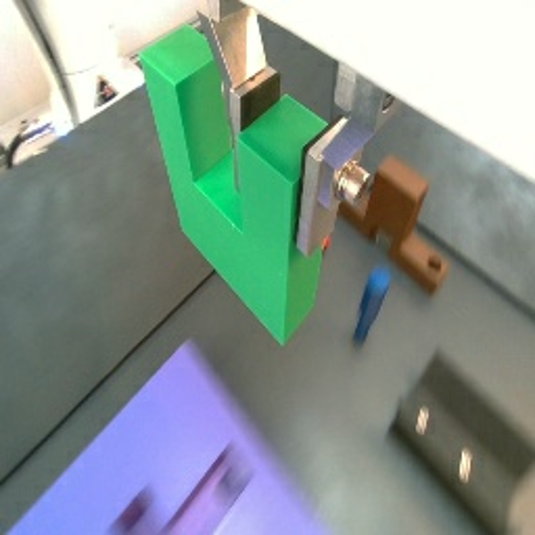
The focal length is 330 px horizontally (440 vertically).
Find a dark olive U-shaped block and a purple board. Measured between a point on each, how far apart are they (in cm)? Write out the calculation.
Dark olive U-shaped block: pixel (473, 439), depth ≈ 35.7 cm
Purple board: pixel (157, 450), depth ≈ 31.9 cm
Gap across the image ≈ 33.5 cm
Depth gap = 35.7 - 31.9 = 3.8 cm
Distance = √(gap across the image² + depth gap²) = √(33.5² + 3.8²) = 33.7 cm
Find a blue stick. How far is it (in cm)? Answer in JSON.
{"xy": [373, 304], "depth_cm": 35.9}
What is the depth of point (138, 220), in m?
0.420
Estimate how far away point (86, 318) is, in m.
0.393
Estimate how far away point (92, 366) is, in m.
0.398
